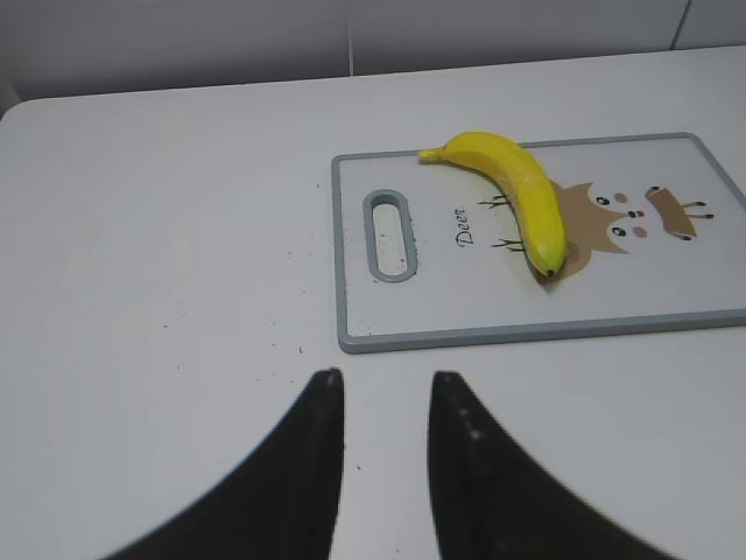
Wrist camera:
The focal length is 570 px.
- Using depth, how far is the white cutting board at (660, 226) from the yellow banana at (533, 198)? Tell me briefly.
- roughly 0.115 m
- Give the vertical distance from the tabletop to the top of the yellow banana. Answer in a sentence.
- Its top is 0.038 m up.
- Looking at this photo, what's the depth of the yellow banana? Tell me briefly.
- 0.467 m or so.
